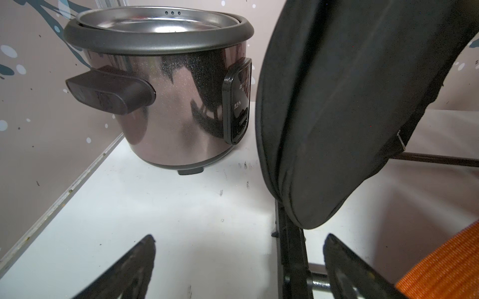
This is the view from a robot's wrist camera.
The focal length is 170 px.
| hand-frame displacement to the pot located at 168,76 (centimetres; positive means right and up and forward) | -6.4, +7.2, +10.4 |
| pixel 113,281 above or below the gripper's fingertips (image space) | below |
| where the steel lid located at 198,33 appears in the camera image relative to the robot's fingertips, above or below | above |
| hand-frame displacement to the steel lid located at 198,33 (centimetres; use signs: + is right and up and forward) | -3.5, +10.4, +11.2 |
